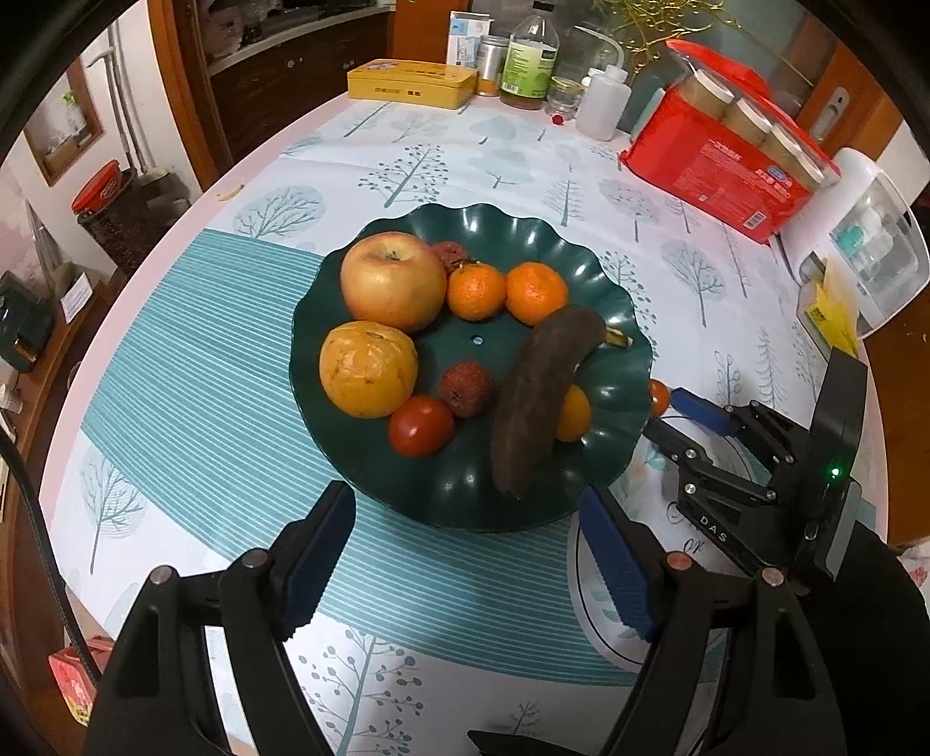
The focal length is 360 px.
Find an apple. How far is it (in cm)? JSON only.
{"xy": [392, 279], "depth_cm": 18.4}
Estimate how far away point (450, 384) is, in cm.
20.1
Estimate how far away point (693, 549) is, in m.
0.21
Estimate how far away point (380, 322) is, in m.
0.19
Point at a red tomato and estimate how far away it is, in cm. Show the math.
Location: (421, 426)
Edges: (395, 450), (445, 404)
Span in pixels = √((445 − 395)² + (450 − 404)²) = 68 px
Physical span ≈ 3.7 cm
Distance = focal length × physical span ÷ span in pixels = 360 × 3.7 ÷ 68 = 19.6 cm
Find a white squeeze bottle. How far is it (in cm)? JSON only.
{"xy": [602, 106], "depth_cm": 36.1}
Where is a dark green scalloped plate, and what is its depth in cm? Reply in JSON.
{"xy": [447, 489], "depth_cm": 19.1}
